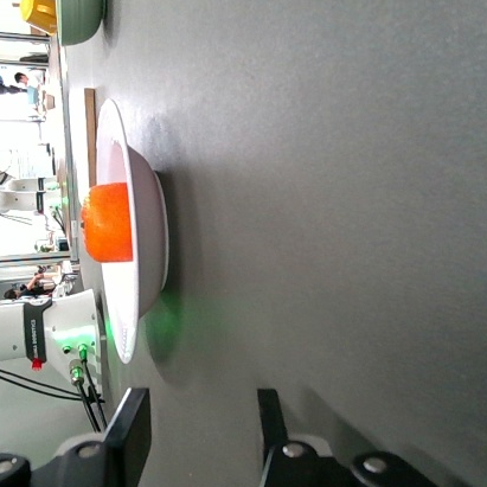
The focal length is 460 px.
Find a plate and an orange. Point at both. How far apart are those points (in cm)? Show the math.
Plate: at (148, 225), depth ≈ 31.2 cm
Orange: at (108, 223), depth ≈ 34.3 cm
Difference across the image ≈ 3.5 cm
Depth difference = 34.3 − 31.2 = 3.1 cm
Distance = √(difference across the image² + depth difference²) = √(3.5² + 3.1²) = 4.7 cm
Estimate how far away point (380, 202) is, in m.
0.126
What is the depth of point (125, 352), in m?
0.366
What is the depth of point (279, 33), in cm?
17.2
